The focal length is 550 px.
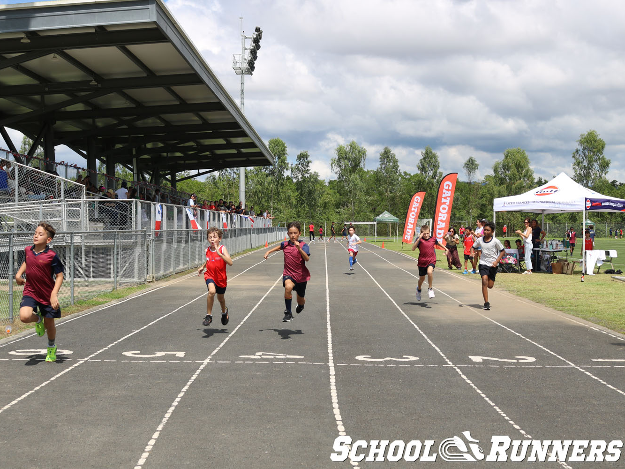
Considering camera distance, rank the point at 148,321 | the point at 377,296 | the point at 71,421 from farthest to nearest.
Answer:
1. the point at 377,296
2. the point at 148,321
3. the point at 71,421

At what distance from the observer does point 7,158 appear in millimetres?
19698

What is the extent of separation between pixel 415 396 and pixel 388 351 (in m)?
2.18

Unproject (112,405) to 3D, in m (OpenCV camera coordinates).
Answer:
(-1.97, 1.68, 5.43)

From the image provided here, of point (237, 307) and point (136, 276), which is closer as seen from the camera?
point (237, 307)

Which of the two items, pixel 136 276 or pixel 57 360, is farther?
pixel 136 276

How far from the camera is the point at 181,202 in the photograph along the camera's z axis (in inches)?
1389

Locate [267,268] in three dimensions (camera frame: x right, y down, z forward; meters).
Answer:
(-1.89, 1.44, 23.01)

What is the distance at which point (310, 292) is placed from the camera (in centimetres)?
1519

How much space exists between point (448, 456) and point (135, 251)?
14.1 meters

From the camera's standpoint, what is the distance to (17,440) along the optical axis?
14.9 feet

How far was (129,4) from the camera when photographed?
16.1 meters

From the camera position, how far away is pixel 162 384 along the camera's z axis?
6.21 metres

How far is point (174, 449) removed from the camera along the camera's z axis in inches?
172

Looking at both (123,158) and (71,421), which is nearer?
(71,421)

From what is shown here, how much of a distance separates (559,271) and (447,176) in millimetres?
6618

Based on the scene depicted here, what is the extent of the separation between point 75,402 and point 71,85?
20.1m

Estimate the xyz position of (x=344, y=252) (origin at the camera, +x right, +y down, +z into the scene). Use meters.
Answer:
(2.12, 1.20, 36.75)

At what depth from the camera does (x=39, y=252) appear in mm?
7120

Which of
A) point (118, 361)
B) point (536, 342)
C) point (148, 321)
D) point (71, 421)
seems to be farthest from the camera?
point (148, 321)

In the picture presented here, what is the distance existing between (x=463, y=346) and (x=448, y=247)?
15192 mm

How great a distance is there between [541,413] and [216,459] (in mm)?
3132

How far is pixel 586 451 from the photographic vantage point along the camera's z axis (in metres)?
4.39
